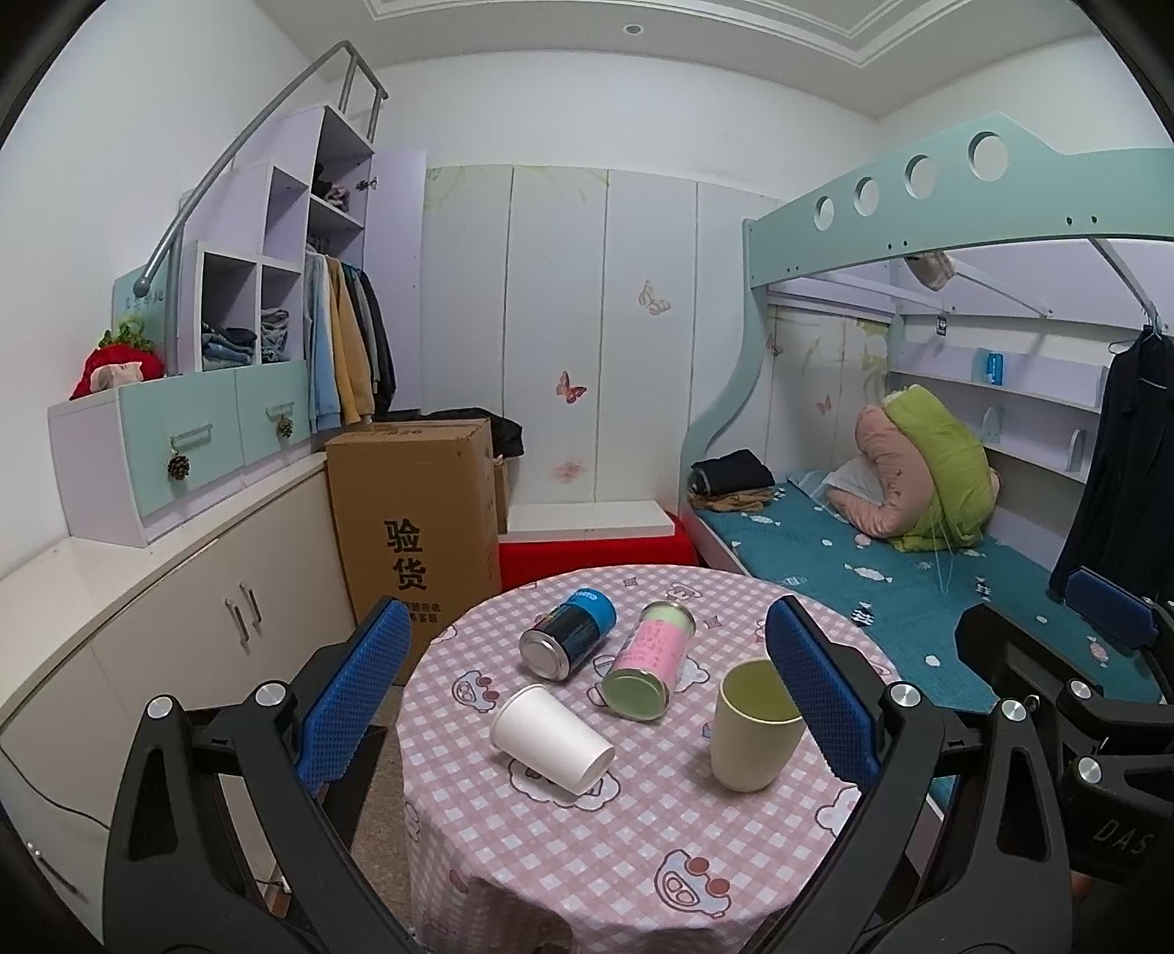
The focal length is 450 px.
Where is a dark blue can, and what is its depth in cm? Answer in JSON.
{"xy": [569, 641], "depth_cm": 44.2}
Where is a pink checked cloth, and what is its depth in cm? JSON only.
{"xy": [646, 830], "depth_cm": 26.6}
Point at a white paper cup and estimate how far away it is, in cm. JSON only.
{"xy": [552, 742], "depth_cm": 30.6}
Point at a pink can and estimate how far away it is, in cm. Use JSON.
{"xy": [650, 661], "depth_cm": 38.9}
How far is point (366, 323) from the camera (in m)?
1.402
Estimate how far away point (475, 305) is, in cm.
169.6
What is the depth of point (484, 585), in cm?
124.9
